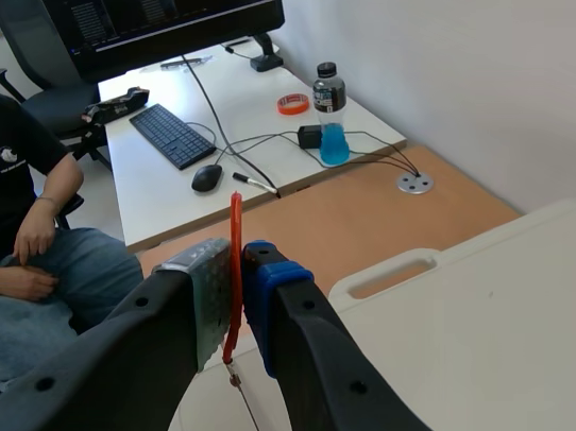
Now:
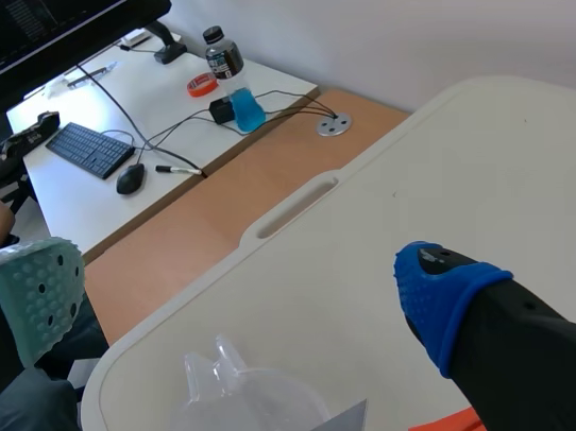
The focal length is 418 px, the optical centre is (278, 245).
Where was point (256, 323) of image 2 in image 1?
hidden
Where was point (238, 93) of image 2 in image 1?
[331, 127]
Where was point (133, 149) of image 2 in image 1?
[214, 148]
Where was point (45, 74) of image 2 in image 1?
[151, 56]
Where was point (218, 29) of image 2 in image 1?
[333, 66]
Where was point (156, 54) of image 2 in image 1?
[252, 61]
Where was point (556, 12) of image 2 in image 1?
out of view
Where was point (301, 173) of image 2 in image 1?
[373, 222]
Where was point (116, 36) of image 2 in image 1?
[226, 38]
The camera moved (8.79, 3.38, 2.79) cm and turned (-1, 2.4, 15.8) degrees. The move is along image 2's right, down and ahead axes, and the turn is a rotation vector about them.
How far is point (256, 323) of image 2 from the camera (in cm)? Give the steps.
In image 1: hidden, so can't triangulate
Depth by eye ≈ 35.2 cm
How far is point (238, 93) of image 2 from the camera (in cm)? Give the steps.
In image 1: (331, 127)
Lens distortion: small
Without the rotation = (331, 127) rotated by (1, -2.4, -15.8) degrees = (279, 112)
Parallax in x = 279 - 238 = 41 px
Pixels from centre = 279 - 278 = 1 px
Depth = (focal length * move right - pixels from centre * move ahead) / parallax = (418 * 8.79 - 1 * 2.79) / 41 = (3674.22 - 2.79) / 41 = 3671.43 / 41 = 89.5 cm
